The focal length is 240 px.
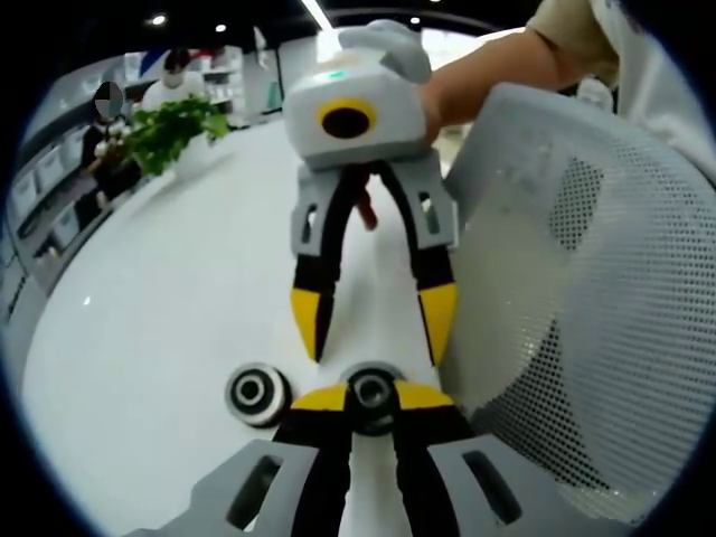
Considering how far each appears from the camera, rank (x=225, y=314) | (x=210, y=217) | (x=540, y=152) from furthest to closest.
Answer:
(x=210, y=217)
(x=225, y=314)
(x=540, y=152)

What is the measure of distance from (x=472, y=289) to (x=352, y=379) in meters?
0.122

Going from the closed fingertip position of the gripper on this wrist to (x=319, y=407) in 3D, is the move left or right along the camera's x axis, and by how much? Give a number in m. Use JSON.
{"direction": "left", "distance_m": 0.023}

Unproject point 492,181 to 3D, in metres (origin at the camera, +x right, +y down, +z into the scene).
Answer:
(0.107, -0.081, 0.173)

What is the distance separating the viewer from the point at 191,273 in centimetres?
22.8

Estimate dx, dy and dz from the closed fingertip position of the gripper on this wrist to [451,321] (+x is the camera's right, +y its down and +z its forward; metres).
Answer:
(0.044, -0.033, 0.011)

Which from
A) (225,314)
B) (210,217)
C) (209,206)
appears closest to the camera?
(225,314)

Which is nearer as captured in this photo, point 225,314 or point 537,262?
point 537,262

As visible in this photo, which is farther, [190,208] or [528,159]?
[190,208]

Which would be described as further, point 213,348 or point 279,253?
point 279,253

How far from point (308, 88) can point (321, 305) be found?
0.392ft

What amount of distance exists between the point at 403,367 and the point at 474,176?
17.4 cm

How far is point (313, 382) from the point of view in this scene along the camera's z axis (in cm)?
14.5

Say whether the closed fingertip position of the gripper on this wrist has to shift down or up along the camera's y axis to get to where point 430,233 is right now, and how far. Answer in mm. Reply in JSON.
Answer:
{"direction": "up", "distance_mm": 82}

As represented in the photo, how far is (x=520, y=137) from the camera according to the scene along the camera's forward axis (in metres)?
0.134

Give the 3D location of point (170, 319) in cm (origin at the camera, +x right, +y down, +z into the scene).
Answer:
(-20.2, 4.4, 18.1)

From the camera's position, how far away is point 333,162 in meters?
0.128

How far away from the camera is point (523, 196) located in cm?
14.5

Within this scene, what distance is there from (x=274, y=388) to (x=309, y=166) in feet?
0.447

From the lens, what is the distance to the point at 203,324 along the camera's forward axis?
6.98 inches

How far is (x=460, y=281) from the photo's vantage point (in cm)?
20.1

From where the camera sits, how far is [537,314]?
0.125 metres

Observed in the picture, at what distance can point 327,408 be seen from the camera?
83 mm

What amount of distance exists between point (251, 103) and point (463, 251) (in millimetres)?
4846

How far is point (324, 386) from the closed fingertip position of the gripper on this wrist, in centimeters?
4.3

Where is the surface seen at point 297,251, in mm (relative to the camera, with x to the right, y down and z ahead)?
(-45, -16, 147)

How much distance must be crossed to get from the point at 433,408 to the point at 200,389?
16.6cm
